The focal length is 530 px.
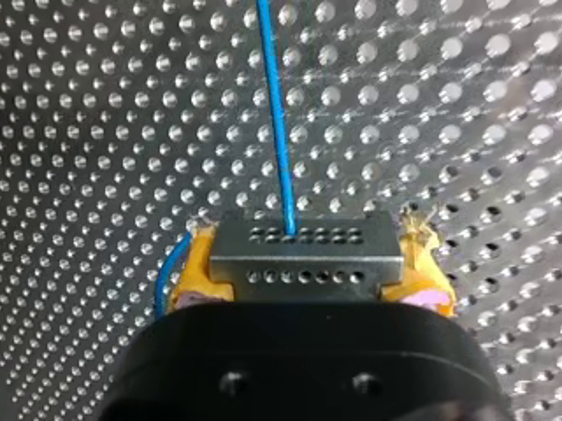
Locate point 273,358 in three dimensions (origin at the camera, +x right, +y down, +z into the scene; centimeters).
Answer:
(-0.1, 2.2, 7.9)

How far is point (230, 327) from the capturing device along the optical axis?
0.087 m

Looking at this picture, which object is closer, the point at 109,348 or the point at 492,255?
the point at 492,255

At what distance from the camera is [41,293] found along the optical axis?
44.9cm

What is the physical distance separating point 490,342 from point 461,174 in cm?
10.3

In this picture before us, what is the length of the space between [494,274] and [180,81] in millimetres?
217

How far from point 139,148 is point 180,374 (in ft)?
0.993

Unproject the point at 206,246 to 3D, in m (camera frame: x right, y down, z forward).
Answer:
(-0.019, 0.009, 0.133)

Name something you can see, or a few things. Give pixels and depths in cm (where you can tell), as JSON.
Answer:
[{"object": "perforated table", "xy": [548, 132], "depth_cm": 25.3}, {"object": "blue cable", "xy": [274, 113]}, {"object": "connector", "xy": [304, 239], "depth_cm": 12.7}]

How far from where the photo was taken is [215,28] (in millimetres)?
309

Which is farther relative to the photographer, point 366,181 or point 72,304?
point 72,304

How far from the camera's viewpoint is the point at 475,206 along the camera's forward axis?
0.279 m

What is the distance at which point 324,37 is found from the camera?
0.933 ft

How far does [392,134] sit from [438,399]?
0.228 metres

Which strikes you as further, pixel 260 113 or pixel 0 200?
pixel 0 200

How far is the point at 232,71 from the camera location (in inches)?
12.32

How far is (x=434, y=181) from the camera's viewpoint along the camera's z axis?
28.4 cm

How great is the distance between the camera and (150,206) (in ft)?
1.224
